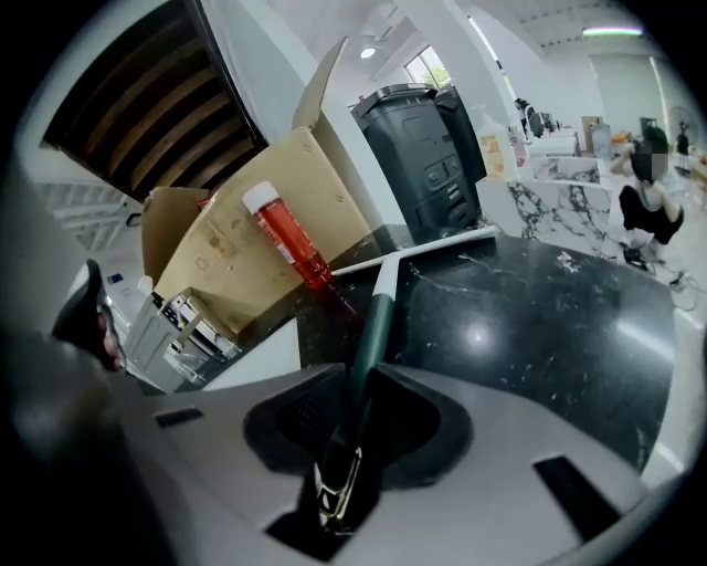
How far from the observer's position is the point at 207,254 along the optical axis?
273 mm

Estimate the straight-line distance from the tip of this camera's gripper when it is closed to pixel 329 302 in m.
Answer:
0.172

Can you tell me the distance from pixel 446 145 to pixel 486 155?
0.461 metres

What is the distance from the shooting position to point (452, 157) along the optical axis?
75.7 centimetres

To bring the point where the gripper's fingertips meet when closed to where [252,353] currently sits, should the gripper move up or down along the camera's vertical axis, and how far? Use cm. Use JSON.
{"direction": "down", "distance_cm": 8.8}

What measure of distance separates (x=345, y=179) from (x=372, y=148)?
0.252 meters

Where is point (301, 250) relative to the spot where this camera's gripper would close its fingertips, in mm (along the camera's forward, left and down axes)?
(177, 98, -107)

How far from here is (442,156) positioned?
0.727 metres

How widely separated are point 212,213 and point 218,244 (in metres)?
0.063

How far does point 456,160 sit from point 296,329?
1.163 m

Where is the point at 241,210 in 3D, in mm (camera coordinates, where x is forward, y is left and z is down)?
(266, 229, -135)

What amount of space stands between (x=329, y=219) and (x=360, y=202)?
399 millimetres

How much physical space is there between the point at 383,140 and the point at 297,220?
0.674 meters

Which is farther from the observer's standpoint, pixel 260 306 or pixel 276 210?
pixel 260 306

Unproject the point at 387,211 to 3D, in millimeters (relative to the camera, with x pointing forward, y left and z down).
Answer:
(634, -109, -277)

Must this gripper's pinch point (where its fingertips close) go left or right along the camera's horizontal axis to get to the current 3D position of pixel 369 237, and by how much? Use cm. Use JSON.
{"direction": "right", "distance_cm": 3.0}

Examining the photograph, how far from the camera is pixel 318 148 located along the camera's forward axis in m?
0.280

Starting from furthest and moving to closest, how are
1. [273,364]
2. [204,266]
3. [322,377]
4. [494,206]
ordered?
1. [494,206]
2. [204,266]
3. [273,364]
4. [322,377]

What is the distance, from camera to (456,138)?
74.8cm

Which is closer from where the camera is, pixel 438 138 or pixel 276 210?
pixel 276 210

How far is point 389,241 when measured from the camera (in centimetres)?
33.6

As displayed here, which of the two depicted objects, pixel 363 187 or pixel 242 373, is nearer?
pixel 242 373

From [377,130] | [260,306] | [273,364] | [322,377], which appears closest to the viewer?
[322,377]

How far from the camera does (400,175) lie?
0.734 metres

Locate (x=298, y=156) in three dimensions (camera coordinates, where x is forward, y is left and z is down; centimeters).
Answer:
(26.9, 11.9, -24.2)

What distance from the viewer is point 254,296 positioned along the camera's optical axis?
0.361 metres

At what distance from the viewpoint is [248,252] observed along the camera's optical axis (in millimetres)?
310
